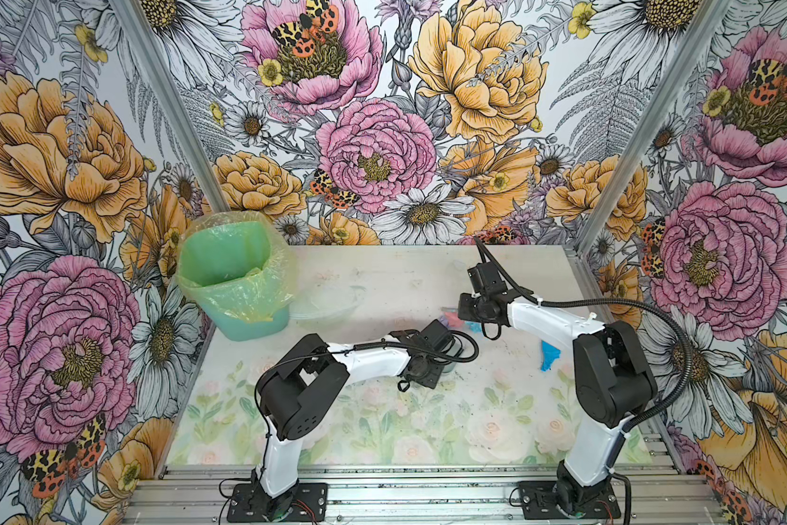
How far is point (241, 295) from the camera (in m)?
0.793
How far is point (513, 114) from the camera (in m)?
0.930
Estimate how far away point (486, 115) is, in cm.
92.4
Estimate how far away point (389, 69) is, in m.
0.845
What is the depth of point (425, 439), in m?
0.840
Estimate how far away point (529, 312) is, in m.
0.647
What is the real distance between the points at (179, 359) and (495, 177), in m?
1.002
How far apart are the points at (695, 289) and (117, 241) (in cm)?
124.3
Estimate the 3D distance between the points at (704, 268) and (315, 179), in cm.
99.6
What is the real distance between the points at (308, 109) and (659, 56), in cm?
84.1
